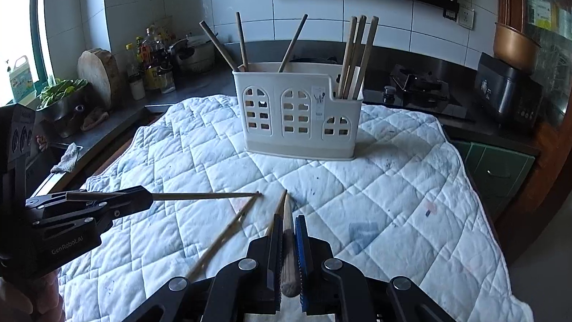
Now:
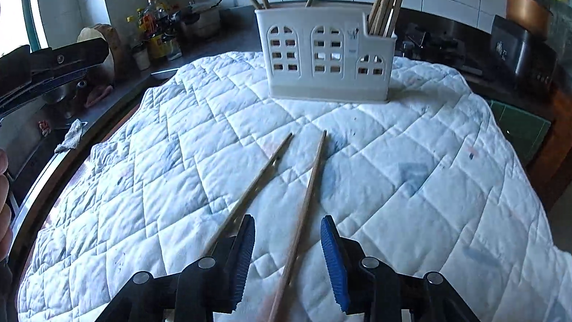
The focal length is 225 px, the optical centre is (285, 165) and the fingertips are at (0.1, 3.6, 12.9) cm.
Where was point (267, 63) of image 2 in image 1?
[243, 120]
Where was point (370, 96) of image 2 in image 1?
[337, 153]
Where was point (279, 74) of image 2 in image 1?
[253, 131]
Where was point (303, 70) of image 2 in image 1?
[274, 129]
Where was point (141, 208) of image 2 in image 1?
[129, 244]
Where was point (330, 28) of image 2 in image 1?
[298, 93]
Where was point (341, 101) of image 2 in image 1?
[309, 158]
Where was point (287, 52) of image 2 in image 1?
[260, 112]
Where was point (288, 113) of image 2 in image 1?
[258, 169]
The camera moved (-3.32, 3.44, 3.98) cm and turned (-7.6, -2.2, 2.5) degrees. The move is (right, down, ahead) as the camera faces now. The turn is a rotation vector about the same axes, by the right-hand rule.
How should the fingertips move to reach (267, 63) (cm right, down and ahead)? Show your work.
Same point in image 1: (243, 120)
Lens distortion: too large to triangulate
Depth ≈ 30.8 cm
Right of the camera ≈ -2.6 cm
Down from the camera ≈ -15.1 cm
Offset = (right, down, depth) - fingertips = (-2.6, -15.1, 30.8) - (0.1, 3.6, 12.9) = (-2.7, -18.7, 17.9) cm
Would closing now pinch that exact spot? no
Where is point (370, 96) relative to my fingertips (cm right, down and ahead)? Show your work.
Same point in image 1: (337, 153)
Lens distortion: too large to triangulate
Depth ≈ 30.8 cm
Right of the camera ≈ 12.8 cm
Down from the camera ≈ -10.4 cm
Offset = (right, down, depth) - fingertips = (12.8, -10.4, 30.8) - (0.1, 3.6, 12.9) = (12.7, -14.0, 17.9) cm
Would closing now pinch that exact spot? no
